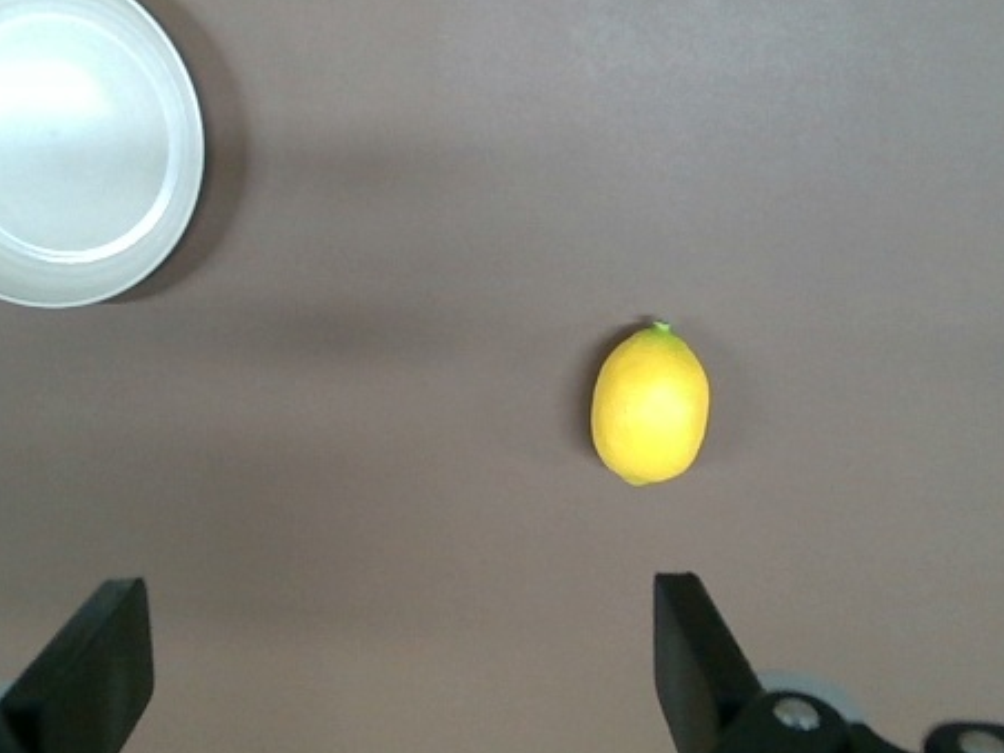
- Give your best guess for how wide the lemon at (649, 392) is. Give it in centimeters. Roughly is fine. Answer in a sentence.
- The lemon at (649, 392) is roughly 6 cm across.
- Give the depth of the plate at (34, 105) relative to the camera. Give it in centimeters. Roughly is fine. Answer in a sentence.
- The distance from the camera to the plate at (34, 105) is 50 cm.
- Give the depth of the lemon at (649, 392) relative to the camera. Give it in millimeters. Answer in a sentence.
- Measured from the camera, the lemon at (649, 392) is 453 mm away.
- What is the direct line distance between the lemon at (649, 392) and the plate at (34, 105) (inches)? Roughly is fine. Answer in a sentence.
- The 3D distance between the lemon at (649, 392) and the plate at (34, 105) comes to 15 in.
